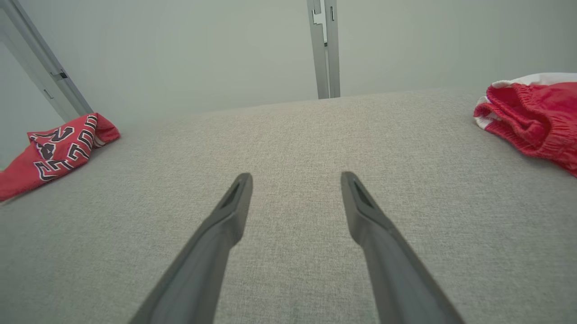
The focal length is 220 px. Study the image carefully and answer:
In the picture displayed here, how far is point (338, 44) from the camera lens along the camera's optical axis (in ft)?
2.185

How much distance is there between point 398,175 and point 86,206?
398 millimetres

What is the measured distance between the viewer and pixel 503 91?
0.253 meters

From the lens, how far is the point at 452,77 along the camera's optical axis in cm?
66.8

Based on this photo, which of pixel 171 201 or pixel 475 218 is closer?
pixel 475 218

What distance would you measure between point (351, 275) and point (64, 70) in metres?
1.231

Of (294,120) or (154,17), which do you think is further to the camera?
(154,17)

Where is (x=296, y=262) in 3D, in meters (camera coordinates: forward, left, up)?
(0.183, -0.007, -0.083)

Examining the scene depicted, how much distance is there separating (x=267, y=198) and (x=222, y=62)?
2.156 feet

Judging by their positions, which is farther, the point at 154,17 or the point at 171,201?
the point at 154,17

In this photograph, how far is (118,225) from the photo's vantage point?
0.255m

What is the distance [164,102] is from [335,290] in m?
0.935

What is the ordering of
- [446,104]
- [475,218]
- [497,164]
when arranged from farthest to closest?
[446,104] > [497,164] > [475,218]

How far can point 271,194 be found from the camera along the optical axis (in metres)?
0.243

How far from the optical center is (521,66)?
24.22 inches

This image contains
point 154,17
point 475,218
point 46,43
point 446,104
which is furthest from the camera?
point 46,43

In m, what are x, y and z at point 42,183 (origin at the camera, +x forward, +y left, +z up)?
(0.366, 0.428, -0.038)

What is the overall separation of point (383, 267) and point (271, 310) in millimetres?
130

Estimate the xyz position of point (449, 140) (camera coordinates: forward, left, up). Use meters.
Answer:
(0.262, -0.194, 0.025)

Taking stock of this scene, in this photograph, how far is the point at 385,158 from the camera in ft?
0.835

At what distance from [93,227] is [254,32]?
2.117 ft

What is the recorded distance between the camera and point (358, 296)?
0.516 feet

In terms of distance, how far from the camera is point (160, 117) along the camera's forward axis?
0.918 metres
